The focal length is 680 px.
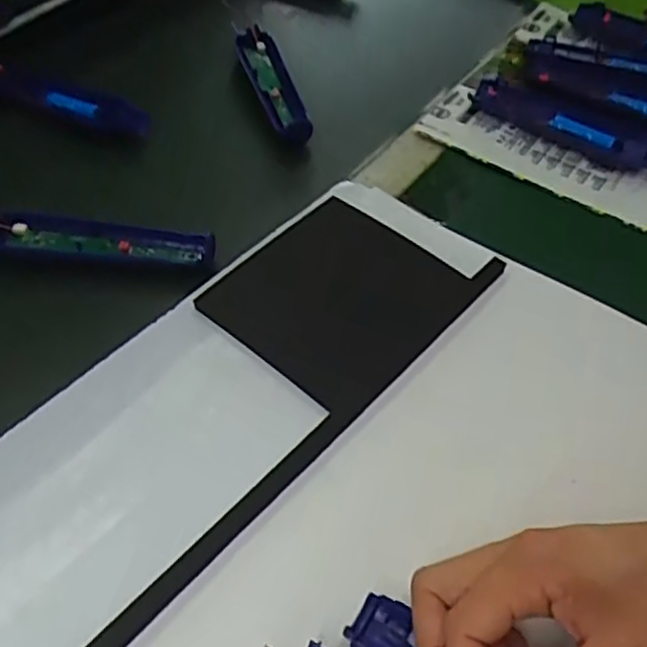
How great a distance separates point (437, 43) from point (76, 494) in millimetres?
801

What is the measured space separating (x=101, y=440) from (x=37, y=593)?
0.278 feet

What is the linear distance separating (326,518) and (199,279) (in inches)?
7.74

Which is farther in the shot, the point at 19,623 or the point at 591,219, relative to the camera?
the point at 591,219

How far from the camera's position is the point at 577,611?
9.95 inches

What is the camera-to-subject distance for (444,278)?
45.8cm

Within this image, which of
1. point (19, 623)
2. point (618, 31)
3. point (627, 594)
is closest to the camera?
point (627, 594)

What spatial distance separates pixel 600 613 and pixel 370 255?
288mm

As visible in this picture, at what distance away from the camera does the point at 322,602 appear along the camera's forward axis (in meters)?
0.34

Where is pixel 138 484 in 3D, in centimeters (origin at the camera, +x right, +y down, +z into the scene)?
(-10.1, 8.8, 36.8)

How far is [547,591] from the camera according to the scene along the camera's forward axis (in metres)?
0.26

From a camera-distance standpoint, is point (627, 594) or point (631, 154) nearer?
point (627, 594)

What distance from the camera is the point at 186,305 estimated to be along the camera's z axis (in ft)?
1.44

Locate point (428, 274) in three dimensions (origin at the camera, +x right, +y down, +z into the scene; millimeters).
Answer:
(72, -34, 464)

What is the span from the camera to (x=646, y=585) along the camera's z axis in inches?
9.74

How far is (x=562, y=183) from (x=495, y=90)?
0.10 metres

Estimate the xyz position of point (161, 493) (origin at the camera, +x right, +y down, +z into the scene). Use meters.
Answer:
(-0.088, 0.092, 0.365)

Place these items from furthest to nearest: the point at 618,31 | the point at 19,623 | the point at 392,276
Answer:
the point at 618,31, the point at 392,276, the point at 19,623

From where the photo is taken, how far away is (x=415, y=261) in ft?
1.53

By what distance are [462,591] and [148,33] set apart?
19.46 inches

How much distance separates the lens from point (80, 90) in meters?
0.58

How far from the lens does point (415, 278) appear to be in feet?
1.54

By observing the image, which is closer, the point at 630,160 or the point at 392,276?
the point at 392,276
